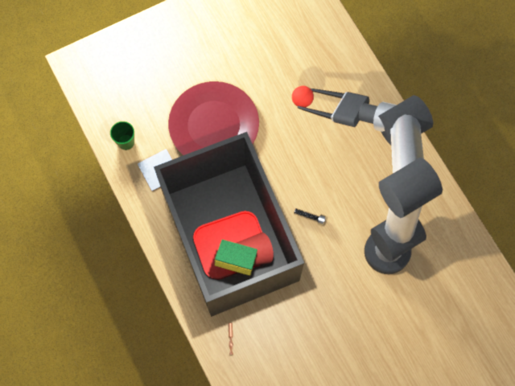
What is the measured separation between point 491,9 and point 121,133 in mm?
1639

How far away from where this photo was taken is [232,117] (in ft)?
7.815

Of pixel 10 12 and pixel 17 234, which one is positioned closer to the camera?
pixel 17 234

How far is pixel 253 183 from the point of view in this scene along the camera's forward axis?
2.320 meters

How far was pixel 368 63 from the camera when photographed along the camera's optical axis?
244.2cm

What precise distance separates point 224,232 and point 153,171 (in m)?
0.273

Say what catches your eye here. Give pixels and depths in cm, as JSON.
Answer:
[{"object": "bolt", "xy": [311, 216], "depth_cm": 227.0}, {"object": "sponge", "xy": [236, 256], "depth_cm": 209.4}]

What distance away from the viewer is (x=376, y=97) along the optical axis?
7.897ft

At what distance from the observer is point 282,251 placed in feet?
7.413

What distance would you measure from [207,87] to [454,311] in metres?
0.946

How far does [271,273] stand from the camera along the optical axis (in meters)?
2.019

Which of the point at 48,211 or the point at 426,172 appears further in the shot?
the point at 48,211

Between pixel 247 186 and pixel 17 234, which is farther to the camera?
pixel 17 234

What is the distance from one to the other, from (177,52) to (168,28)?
0.086 metres

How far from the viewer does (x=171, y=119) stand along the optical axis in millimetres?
2363

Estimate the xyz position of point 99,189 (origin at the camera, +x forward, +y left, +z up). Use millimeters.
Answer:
(2952, 571, 13)

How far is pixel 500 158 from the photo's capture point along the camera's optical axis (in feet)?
9.823

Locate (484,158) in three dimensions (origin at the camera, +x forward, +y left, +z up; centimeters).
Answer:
(299.4, -83.3, 12.8)
